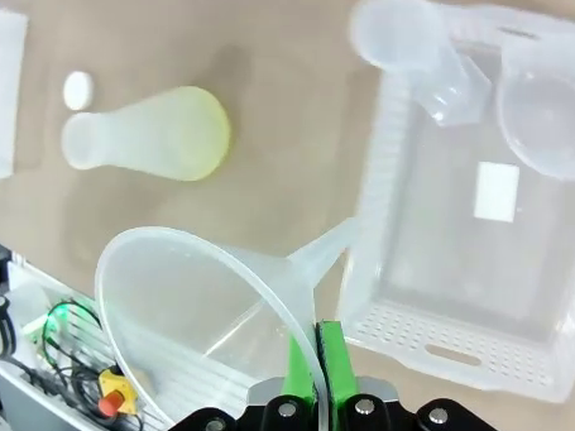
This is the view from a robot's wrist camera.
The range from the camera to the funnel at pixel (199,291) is 17.3 centimeters.
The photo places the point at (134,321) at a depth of 17.0 centimeters.
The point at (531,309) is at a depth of 37.9 centimeters.
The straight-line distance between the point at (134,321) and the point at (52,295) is 87.8 centimeters.
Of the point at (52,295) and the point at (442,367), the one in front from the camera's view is the point at (442,367).
